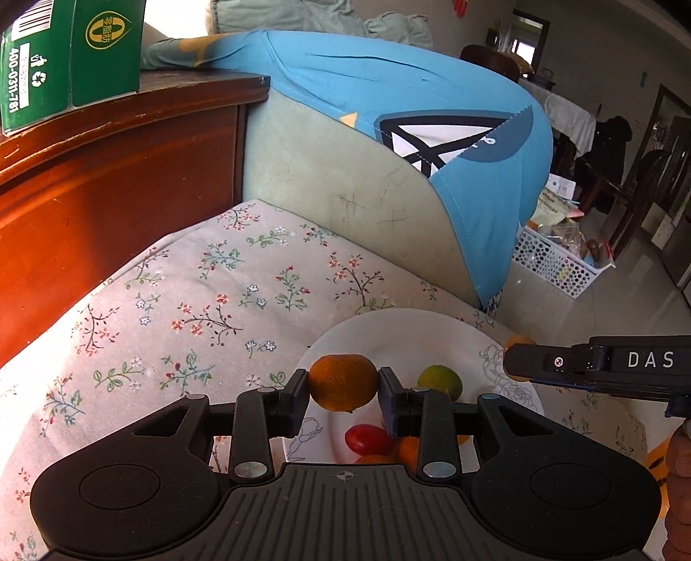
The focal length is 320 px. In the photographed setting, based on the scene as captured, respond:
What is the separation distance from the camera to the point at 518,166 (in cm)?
22.1

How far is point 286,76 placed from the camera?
0.271 metres

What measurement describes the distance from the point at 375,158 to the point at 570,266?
102.5cm

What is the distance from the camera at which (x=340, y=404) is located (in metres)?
0.132

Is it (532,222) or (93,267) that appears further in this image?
(532,222)

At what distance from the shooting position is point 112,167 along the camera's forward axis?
20.6cm

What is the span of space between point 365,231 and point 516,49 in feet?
15.600

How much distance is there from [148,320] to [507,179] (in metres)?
0.322

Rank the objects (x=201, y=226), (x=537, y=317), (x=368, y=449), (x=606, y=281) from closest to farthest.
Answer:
(x=368, y=449) → (x=201, y=226) → (x=537, y=317) → (x=606, y=281)

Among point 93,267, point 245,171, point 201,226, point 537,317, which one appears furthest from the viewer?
point 537,317

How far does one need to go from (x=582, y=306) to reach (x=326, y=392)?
1.283 metres

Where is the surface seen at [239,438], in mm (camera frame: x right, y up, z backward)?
(-27, -35, -73)

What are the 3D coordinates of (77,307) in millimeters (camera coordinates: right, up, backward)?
(-248, -9, -220)

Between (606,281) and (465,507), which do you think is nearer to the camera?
(465,507)

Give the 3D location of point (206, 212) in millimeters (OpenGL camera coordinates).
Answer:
(-164, 100, -344)

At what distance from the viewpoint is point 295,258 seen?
0.317m

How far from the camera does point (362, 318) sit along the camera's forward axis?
0.258 m

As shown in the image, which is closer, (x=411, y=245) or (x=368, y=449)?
(x=368, y=449)

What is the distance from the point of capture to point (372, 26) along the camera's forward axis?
681 mm

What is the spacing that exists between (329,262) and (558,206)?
970 mm

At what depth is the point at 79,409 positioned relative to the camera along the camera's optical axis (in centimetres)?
16.4

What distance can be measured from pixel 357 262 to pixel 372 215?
50 mm

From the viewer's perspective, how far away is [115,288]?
9.56 inches
